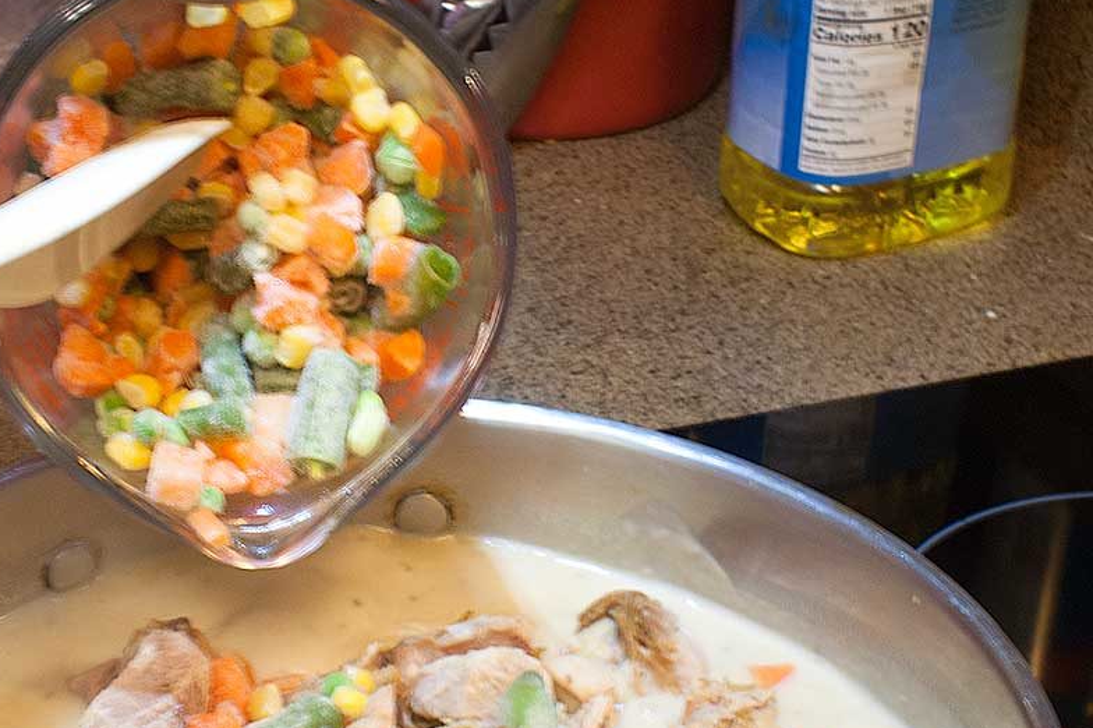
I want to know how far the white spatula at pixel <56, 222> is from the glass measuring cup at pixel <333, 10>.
86 mm
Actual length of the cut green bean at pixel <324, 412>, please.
28 mm
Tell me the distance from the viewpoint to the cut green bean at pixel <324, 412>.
659 mm
